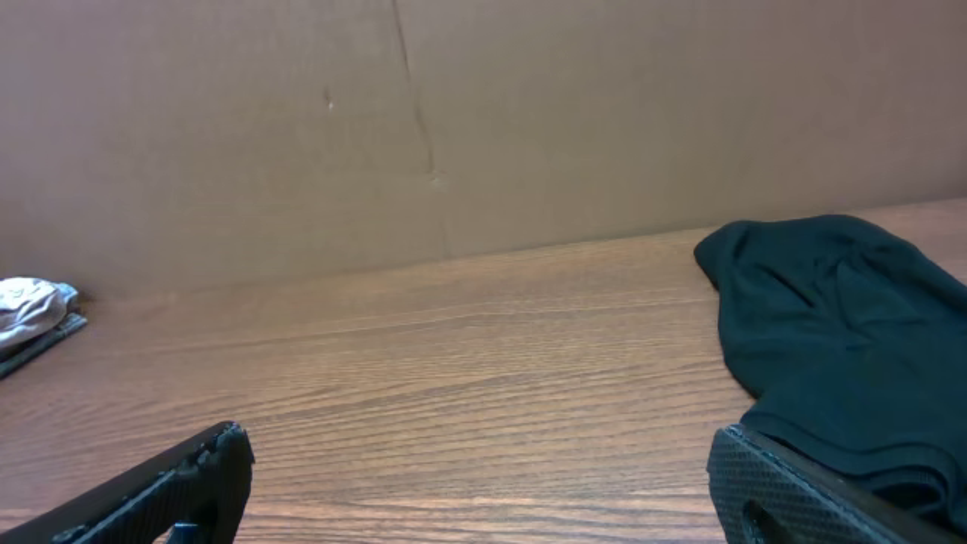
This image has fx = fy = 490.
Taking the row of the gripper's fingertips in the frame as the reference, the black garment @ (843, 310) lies above it.
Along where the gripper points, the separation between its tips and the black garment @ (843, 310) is 265 millimeters.
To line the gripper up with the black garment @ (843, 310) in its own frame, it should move 286 millimeters right and 117 millimeters down.
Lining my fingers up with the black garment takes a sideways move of 286 millimeters right.
